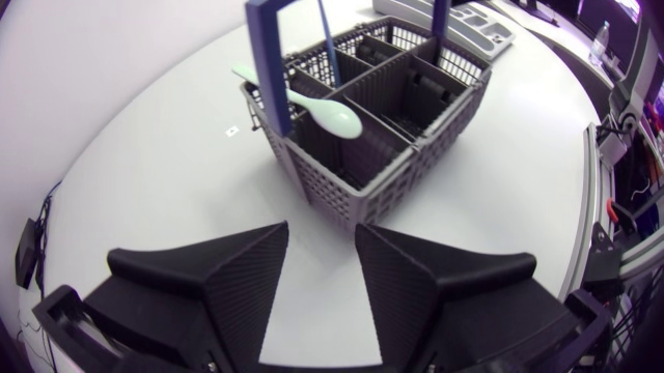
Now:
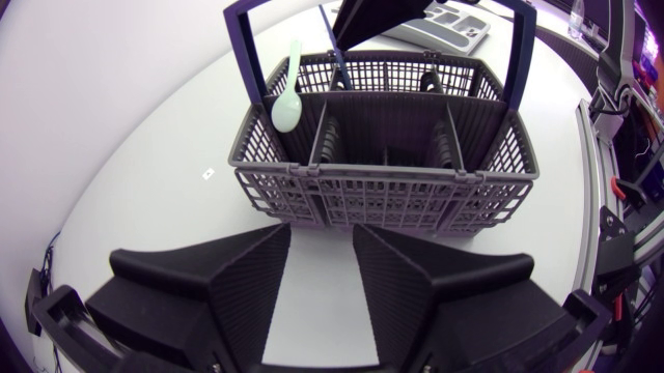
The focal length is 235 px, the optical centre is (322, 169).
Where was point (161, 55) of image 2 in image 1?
[186, 13]
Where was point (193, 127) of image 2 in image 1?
[214, 87]
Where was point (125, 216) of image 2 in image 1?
[132, 169]
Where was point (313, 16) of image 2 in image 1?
out of view
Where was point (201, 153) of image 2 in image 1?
[221, 113]
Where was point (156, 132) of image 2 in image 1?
[172, 88]
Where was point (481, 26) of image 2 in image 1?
[507, 34]
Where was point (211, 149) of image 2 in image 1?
[231, 110]
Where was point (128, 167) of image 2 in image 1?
[139, 121]
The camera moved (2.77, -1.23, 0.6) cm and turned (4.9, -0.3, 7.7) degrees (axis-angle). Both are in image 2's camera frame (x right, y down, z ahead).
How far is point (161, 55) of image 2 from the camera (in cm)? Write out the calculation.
Match in image 1: (186, 13)
Lens distortion: too large to triangulate
Estimated depth ≈ 45.5 cm
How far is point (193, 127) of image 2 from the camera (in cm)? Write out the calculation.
Match in image 1: (214, 87)
Lens distortion: too large to triangulate
Estimated depth ≈ 39.9 cm
